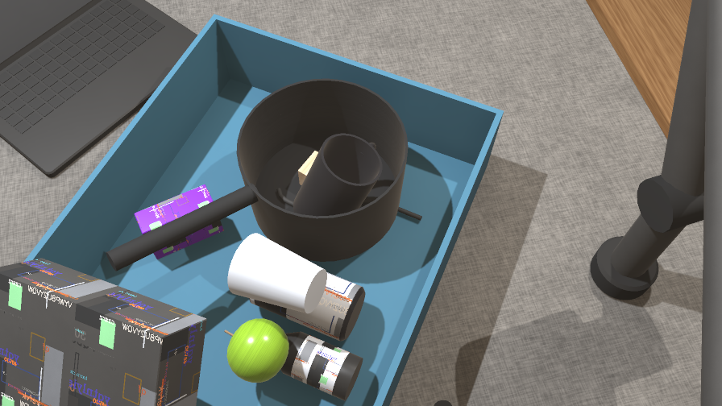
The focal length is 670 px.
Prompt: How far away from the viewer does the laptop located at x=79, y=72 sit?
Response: 974 mm

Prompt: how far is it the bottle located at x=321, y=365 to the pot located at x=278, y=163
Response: 300 mm

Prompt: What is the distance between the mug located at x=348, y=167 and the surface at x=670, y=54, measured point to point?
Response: 1373 mm

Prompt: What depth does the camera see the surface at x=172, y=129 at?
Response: 879 mm

